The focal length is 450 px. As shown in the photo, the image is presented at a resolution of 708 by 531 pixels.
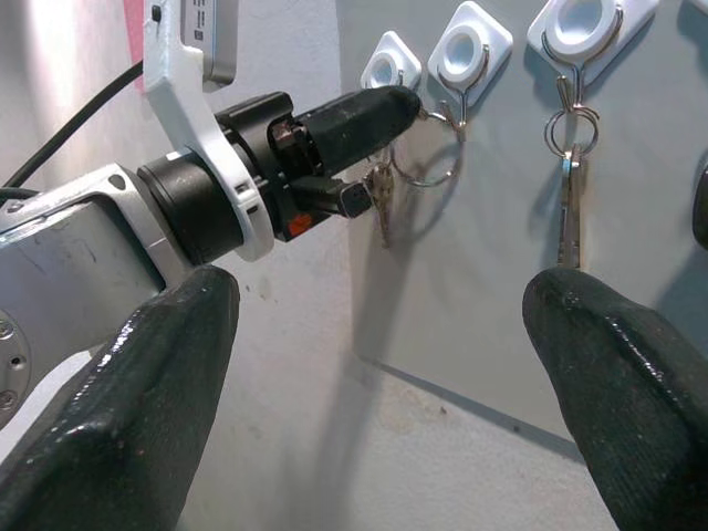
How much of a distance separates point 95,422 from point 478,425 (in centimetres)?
25.5

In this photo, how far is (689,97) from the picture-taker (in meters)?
0.16

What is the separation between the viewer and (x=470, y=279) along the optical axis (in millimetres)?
253

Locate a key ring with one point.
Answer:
(429, 165)

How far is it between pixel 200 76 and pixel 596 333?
15.9 centimetres

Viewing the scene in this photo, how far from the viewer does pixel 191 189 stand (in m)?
0.17

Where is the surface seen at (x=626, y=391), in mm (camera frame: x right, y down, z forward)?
(41, 19, 66)

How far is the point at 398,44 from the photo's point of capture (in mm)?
256

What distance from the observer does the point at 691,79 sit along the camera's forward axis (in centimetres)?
16.1

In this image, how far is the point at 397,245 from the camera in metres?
0.30

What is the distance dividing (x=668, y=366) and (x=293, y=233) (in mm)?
160

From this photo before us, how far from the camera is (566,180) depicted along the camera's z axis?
19.5cm

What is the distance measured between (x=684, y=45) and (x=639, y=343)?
15.3 centimetres

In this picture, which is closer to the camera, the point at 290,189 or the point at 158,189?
the point at 158,189

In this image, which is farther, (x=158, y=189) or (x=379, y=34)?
(x=379, y=34)

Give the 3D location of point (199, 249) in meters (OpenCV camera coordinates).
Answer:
(-0.059, -0.004, 0.174)

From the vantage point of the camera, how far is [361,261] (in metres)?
0.34

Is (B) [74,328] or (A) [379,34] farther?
(A) [379,34]
